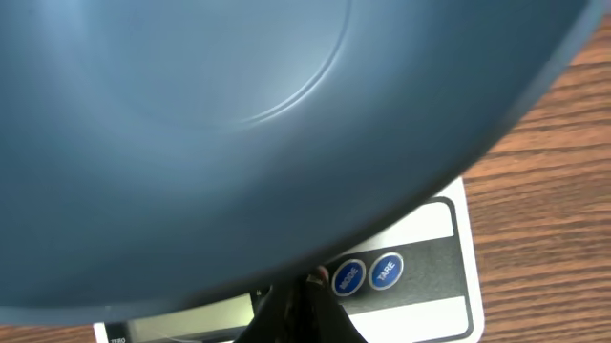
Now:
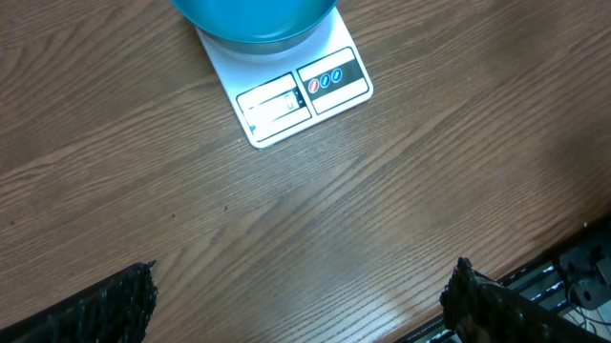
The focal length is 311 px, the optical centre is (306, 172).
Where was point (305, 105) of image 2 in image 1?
hidden
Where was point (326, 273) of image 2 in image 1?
out of view
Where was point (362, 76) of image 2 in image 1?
[462, 294]
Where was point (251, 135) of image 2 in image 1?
out of view
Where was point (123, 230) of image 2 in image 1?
out of view
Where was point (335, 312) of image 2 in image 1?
out of view
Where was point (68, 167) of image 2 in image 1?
out of view
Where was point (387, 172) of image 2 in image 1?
out of view
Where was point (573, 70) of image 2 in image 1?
out of view
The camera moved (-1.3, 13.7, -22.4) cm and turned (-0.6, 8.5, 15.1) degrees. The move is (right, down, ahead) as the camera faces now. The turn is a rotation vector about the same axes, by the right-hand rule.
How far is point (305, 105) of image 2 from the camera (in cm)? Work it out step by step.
In image 1: hidden, so can't triangulate
Estimated depth ≈ 34.2 cm
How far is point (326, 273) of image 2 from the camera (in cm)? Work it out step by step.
In image 1: out of view, so can't triangulate
Estimated depth ≈ 34.8 cm
